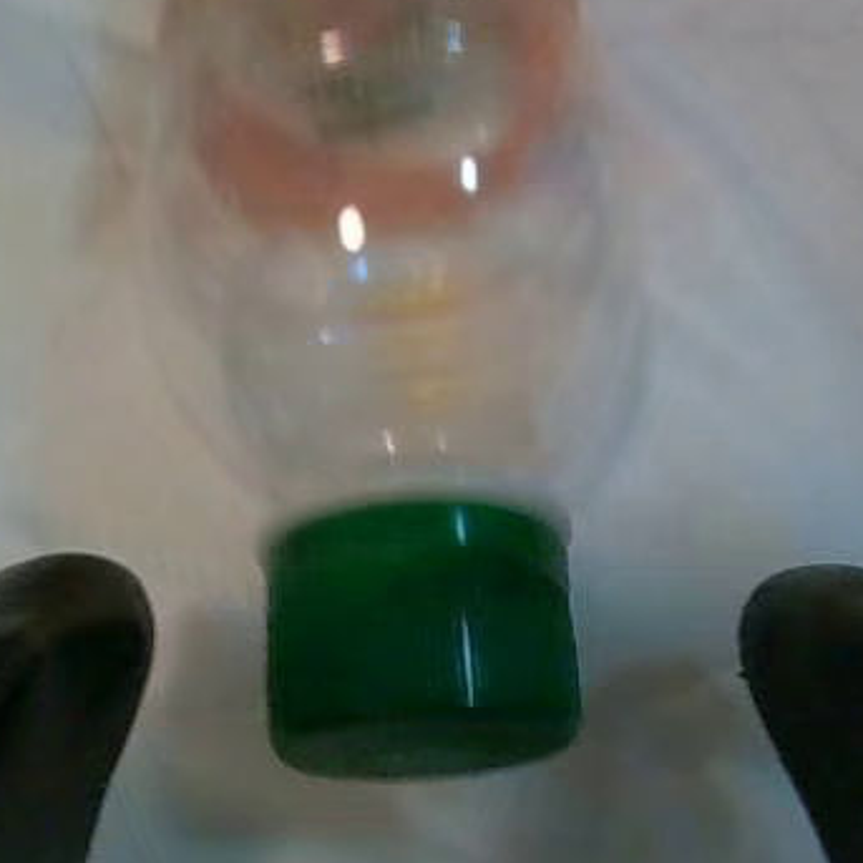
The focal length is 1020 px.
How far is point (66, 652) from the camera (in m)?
0.079
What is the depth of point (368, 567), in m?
0.098
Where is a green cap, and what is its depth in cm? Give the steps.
Position in the image: (426, 637)
Endpoints: (267, 647), (574, 629)
Size in pixels = √((574 - 267)² + (647 - 629)²) = 308 px
Actual size ≈ 3.1 cm
Depth = focal length · actual size / size in pixels = 1020 · 3.1 / 308 = 10.3 cm
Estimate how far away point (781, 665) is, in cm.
9.3
